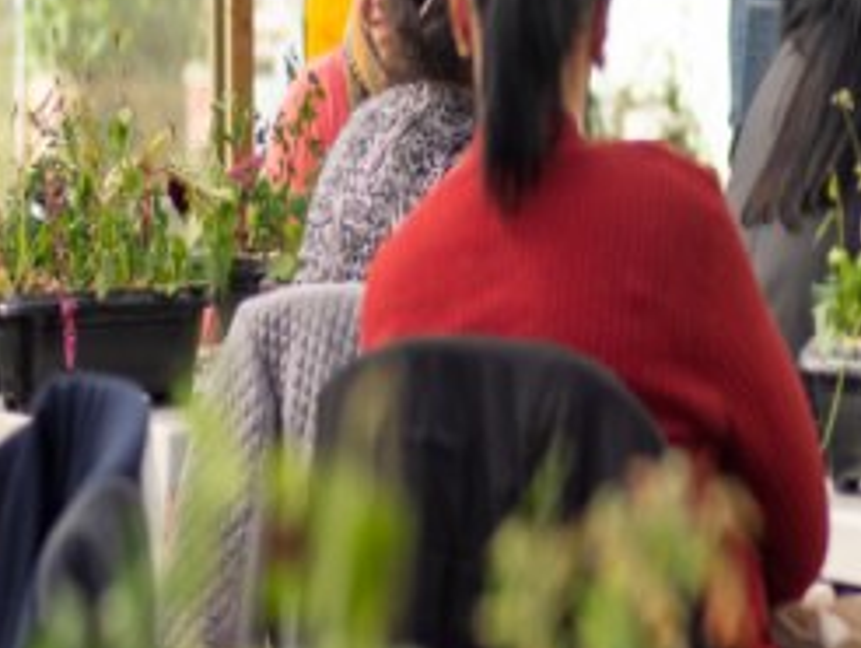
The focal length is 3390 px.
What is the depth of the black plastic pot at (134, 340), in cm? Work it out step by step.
Edge pixels: (61, 341), (200, 341)
Real size ≈ 18.0 cm
Size in pixels = 200 − 61 = 139 px
Distance = focal length × real size / size in pixels = 3390 × 18.0 / 139 = 439.0 cm
